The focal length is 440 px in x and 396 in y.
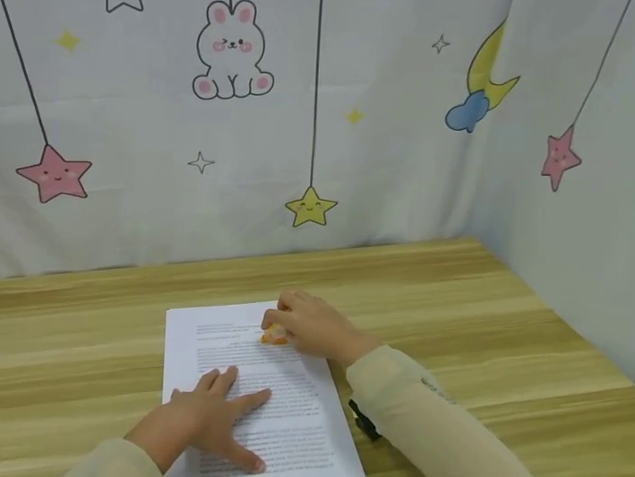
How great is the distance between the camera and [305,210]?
2.508ft

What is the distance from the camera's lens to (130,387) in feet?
1.742

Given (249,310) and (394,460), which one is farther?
(249,310)

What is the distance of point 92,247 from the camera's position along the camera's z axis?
69.1cm

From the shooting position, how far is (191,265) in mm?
758

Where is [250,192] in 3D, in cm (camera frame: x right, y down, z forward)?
(-11.0, -8.3, 71.3)

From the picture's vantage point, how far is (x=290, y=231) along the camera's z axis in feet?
2.588

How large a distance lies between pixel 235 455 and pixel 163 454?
98 millimetres

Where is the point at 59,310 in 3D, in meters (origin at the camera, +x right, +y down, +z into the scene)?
(-0.400, 0.126, 0.633)

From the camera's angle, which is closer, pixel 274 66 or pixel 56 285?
pixel 274 66

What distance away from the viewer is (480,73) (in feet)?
2.268

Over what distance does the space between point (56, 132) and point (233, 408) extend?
46.8cm

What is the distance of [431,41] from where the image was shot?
0.647 metres

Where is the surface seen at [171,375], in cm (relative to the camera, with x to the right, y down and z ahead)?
(-18.8, 19.6, 55.4)

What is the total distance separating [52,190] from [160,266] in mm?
233

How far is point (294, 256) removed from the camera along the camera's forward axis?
2.651ft

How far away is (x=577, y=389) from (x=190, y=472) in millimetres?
471

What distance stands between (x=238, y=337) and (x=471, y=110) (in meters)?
0.531

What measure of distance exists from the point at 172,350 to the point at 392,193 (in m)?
0.462

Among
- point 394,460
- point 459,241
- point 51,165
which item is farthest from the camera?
point 459,241

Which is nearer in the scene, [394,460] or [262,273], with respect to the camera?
[394,460]

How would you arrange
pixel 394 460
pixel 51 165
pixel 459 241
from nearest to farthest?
pixel 394 460 < pixel 51 165 < pixel 459 241

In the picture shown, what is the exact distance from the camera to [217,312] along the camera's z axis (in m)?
0.655
